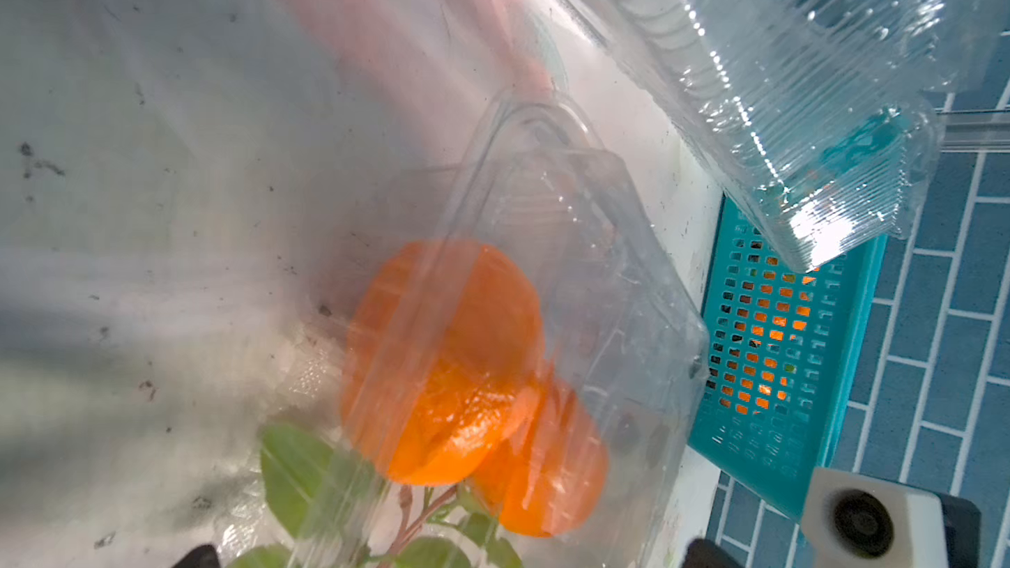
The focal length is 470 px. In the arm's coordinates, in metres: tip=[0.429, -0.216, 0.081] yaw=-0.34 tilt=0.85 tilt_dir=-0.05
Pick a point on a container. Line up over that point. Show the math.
Container: at (790, 320)
Going straight down, the gripper lands at: (295, 427)
Gap right in the image: about 0.373 m
Gap up in the image: about -0.047 m, after correcting for the viewing angle (in raw pixels, the point is above the landing spot)
Image right, in the arm's axes = (cos(yaw), sin(yaw)) = (cos(-0.34), sin(-0.34)) = (0.943, -0.333)
Image up, in the arm's axes = (-sin(yaw), cos(yaw)) = (0.333, 0.943)
Move = gap right * image right + gap up * image up = 0.373 * (0.943, -0.333) + (-0.047) * (0.333, 0.943) = (0.336, -0.169) m
Target = tip + move = (0.429, -0.216) + (0.336, -0.169) = (0.765, -0.385) m
Distance to move = sqrt(0.336^2 + (-0.169)^2) = 0.376 m
Lined up already (within 0.02 m)? 0.376 >= 0.02, so no
